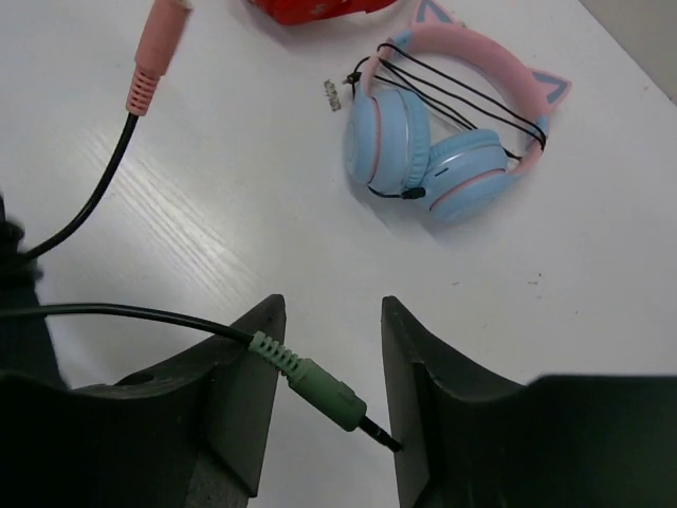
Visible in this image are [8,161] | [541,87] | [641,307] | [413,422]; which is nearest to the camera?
[413,422]

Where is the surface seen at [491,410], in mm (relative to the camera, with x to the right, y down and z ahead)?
(15, 16, 43)

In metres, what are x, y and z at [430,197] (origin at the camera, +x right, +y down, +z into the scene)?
(0.065, -0.042, 0.327)

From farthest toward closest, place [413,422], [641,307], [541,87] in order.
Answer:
1. [641,307]
2. [541,87]
3. [413,422]

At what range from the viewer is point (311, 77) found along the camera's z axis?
377 mm

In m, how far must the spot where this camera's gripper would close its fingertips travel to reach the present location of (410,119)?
0.20

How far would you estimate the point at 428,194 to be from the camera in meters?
0.33

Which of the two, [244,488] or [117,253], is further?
[117,253]

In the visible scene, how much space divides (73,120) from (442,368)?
1.188 feet

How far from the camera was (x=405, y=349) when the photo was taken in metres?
0.10

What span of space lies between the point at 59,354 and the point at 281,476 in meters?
0.19

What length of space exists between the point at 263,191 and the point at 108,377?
18.4 centimetres

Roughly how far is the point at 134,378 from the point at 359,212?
0.30m

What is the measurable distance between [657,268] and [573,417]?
0.50m

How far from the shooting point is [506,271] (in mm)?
389

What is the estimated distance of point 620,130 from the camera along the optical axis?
0.45 metres

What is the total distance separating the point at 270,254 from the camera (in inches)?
13.50

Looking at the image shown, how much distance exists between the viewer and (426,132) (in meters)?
0.31

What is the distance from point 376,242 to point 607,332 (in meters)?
0.25

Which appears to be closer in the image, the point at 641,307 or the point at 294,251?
the point at 294,251

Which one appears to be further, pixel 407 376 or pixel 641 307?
pixel 641 307

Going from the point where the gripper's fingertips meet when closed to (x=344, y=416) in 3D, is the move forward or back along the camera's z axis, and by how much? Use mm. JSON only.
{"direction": "back", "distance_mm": 40}

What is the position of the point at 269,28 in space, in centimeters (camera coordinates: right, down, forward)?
(-7.2, -20.3, 37.6)

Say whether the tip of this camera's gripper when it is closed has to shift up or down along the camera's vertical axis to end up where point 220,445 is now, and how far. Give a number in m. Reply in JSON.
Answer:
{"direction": "down", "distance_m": 0.018}

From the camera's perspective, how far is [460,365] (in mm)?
85

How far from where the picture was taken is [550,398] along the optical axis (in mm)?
34

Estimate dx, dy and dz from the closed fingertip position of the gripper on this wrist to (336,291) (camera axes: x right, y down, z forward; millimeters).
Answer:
(-3, 15, 201)
